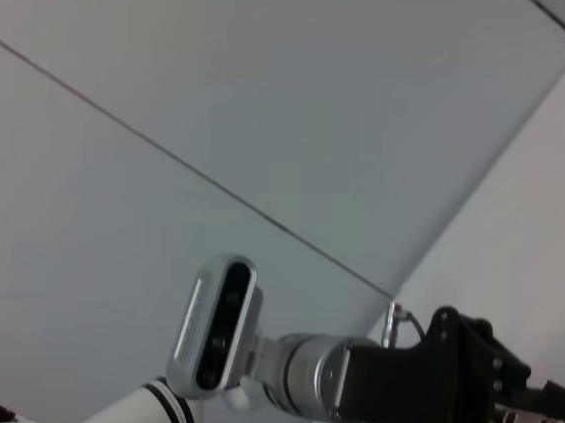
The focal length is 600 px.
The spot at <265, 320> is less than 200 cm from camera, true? yes
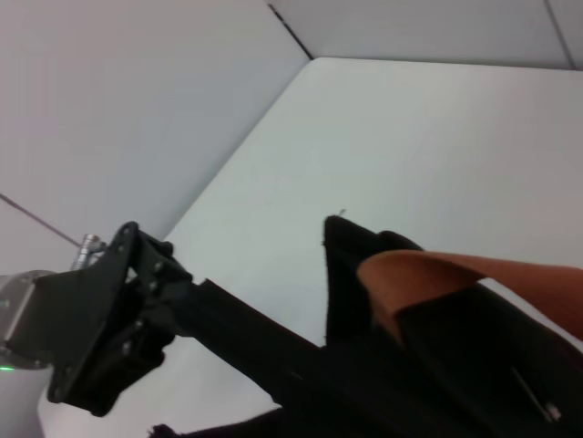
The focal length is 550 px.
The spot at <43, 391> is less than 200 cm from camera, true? yes
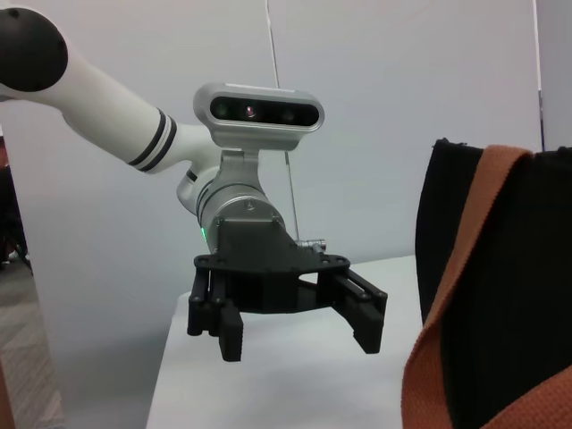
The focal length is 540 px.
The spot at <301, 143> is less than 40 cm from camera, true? no
